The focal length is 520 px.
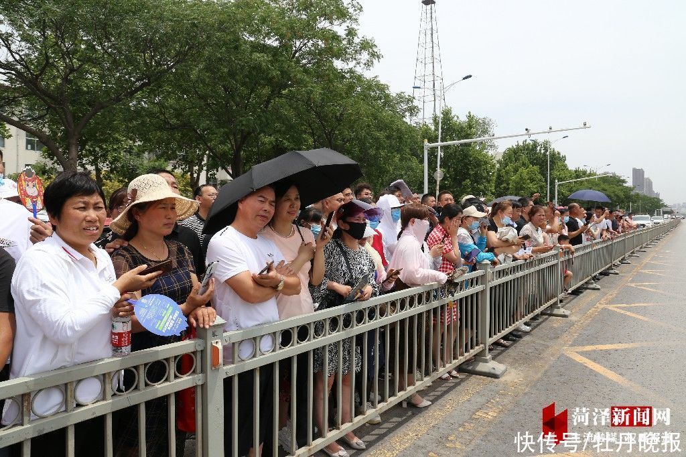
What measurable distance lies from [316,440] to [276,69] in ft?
55.4

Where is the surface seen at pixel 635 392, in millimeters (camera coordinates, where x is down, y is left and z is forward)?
(1552, -2771, 4938)

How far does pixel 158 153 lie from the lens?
2439 cm

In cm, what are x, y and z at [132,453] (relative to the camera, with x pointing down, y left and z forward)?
(107, 100, 248)

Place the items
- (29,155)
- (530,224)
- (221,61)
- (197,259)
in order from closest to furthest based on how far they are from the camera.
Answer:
(197,259) → (530,224) → (221,61) → (29,155)

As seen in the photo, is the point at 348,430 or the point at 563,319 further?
the point at 563,319

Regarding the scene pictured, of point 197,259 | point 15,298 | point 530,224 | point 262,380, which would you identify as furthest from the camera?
point 530,224

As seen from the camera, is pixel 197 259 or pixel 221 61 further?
pixel 221 61

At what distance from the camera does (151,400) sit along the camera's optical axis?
2.49 metres

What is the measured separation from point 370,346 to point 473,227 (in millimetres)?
2838

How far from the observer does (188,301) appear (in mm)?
2490

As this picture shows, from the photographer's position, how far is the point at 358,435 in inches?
157

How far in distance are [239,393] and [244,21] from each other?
16.6m

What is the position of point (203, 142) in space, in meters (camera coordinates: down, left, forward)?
(-3.43, 5.53, 20.73)

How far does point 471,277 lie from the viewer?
5145 mm

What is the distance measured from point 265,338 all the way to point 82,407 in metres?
0.99

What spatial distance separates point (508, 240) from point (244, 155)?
19.1 metres

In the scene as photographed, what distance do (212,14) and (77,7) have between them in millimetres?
3914

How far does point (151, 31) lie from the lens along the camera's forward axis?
1434 centimetres

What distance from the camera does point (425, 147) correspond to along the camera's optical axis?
26109 mm

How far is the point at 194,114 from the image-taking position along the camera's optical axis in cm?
1939

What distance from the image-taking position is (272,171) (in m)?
3.12

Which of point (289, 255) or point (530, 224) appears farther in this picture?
point (530, 224)
